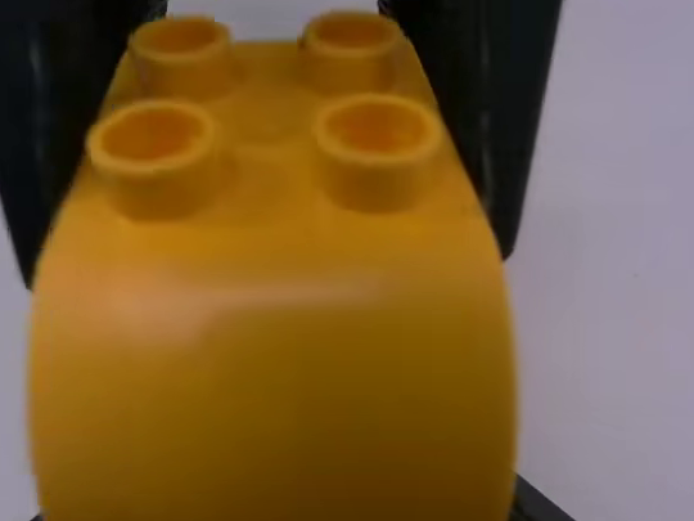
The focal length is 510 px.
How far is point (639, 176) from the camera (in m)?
0.153
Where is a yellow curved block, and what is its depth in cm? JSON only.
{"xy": [273, 417], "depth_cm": 3.6}
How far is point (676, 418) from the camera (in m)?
0.107
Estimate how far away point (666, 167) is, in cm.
15.4
